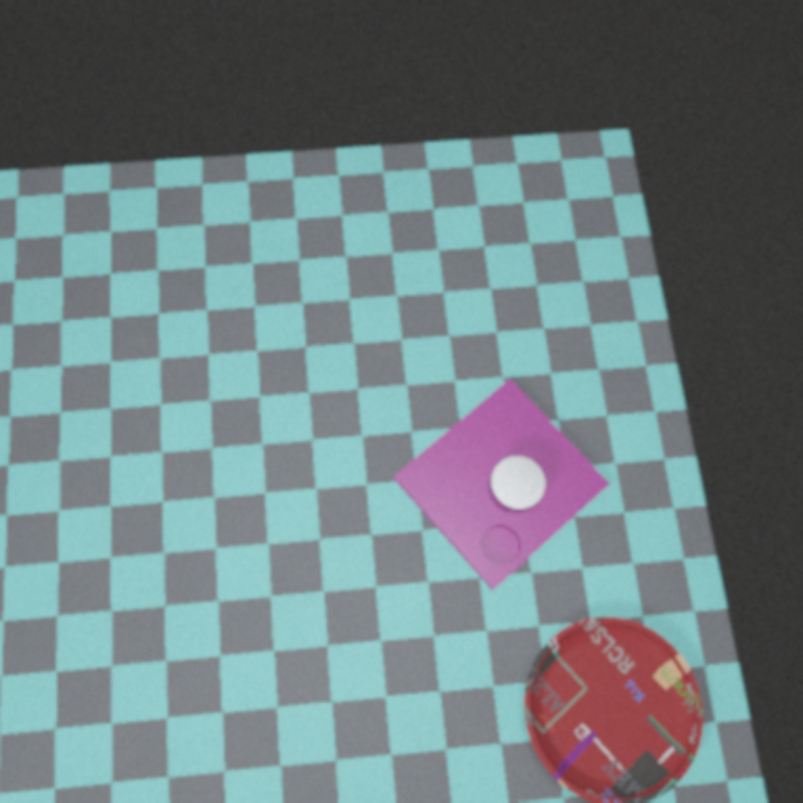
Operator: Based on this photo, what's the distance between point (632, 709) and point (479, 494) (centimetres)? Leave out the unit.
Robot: 21.5
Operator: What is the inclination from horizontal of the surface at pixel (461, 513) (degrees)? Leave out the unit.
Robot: 0
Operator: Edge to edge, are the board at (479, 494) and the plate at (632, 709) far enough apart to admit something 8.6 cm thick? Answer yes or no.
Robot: no
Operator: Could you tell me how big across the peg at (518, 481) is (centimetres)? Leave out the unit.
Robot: 4.5
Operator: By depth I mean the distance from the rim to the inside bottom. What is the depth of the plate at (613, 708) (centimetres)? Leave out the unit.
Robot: 1.1
